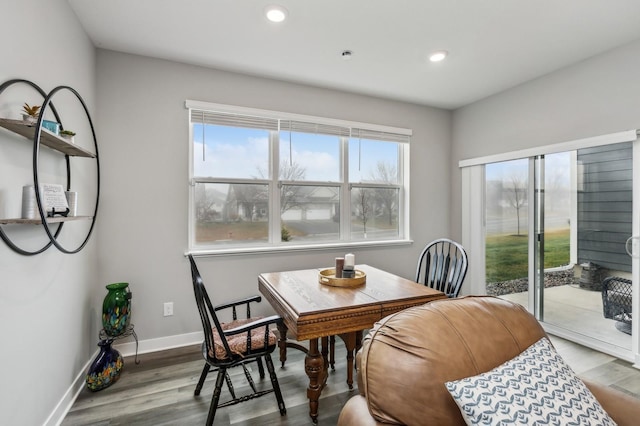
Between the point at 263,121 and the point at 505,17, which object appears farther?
the point at 263,121

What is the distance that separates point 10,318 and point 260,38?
237 cm

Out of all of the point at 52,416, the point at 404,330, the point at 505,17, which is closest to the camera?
the point at 404,330

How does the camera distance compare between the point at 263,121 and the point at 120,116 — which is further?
the point at 263,121

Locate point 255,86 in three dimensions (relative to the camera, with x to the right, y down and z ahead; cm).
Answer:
(-67, -132, 309)

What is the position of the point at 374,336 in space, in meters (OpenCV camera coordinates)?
(0.20, 0.45, 1.07)

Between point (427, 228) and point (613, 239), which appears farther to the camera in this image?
point (427, 228)

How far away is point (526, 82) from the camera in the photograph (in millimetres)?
3252

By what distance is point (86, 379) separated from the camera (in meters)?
2.16

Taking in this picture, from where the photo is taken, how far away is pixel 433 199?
4.08 m

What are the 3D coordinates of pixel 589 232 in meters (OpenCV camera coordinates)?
(2.63, 0.19, 2.89)

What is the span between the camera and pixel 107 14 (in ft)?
6.97

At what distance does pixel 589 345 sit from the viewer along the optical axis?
111 inches

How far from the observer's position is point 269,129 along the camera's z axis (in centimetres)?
316

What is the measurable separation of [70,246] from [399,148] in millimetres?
3552

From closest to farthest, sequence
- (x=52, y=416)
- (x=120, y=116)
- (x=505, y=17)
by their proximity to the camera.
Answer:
(x=52, y=416) < (x=505, y=17) < (x=120, y=116)

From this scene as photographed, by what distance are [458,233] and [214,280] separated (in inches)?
126

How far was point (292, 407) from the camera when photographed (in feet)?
6.38

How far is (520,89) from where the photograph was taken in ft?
10.9

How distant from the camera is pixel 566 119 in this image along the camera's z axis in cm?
293

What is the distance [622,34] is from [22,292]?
4427 mm

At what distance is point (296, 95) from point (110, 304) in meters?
2.61

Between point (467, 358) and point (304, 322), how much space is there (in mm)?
842
